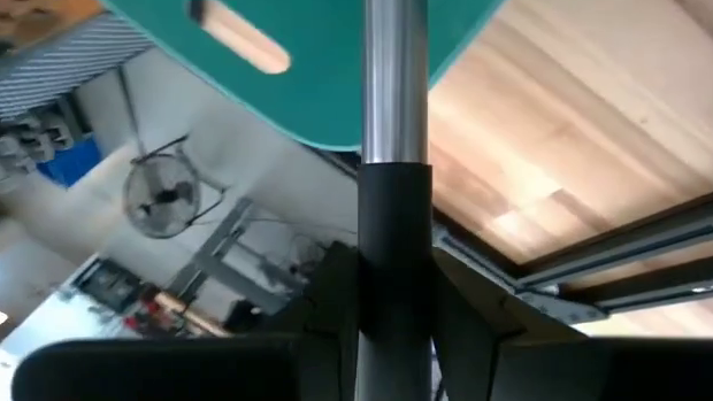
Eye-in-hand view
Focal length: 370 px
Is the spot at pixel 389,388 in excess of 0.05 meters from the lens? yes
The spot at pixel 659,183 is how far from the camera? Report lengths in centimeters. 24.4 centimeters
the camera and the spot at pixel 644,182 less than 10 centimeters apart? no
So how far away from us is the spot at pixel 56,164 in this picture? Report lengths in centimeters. 295.2 centimeters
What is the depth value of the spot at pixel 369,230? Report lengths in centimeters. 9.4 centimeters
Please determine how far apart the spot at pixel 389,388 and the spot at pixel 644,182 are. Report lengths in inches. 9.9 inches
